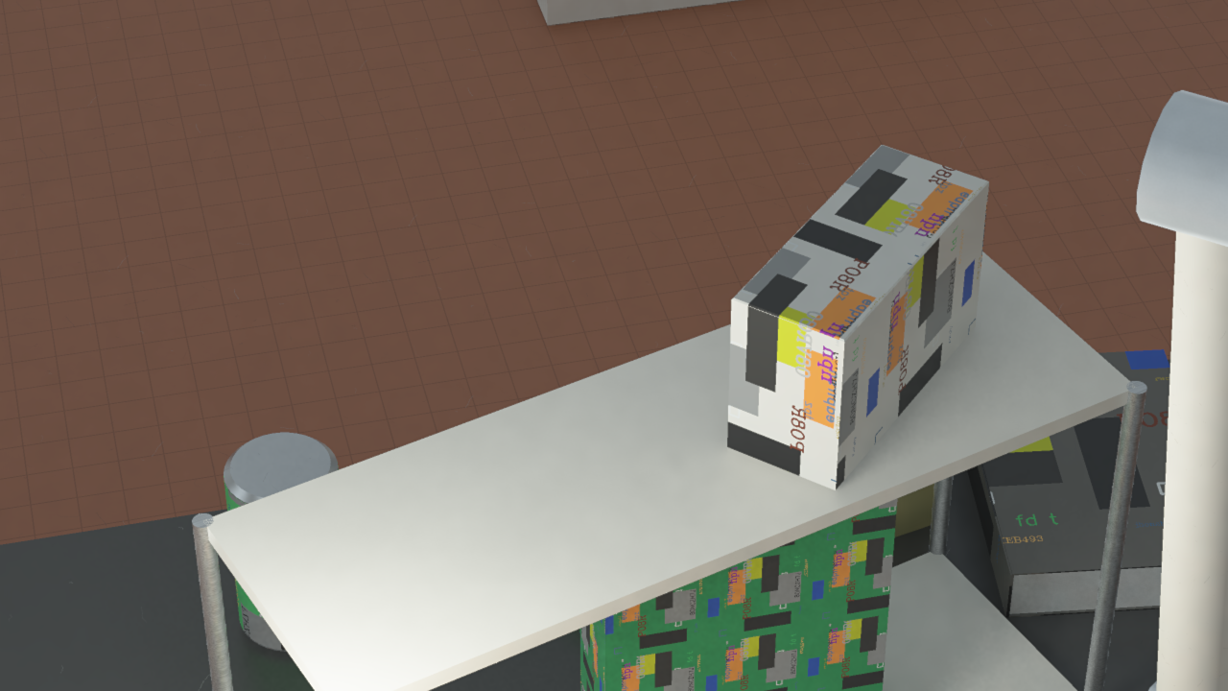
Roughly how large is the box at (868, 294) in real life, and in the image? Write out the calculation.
Actual size ≈ 18.9 cm
Opposite edges: (736, 450), (970, 176)
Apparent size = sqrt((970 - 736)^2 + (450 - 176)^2) = 360 px
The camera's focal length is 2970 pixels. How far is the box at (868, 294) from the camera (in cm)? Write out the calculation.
Depth = focal length * actual size / apparent size = 2970 * 18.9 / 360 = 155.9 cm
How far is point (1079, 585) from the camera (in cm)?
177.8
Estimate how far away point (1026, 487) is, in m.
1.826
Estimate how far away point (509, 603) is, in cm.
144.0
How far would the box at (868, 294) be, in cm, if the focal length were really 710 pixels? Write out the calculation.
Depth = focal length * actual size / apparent size = 710 * 18.9 / 360 = 37.3 cm
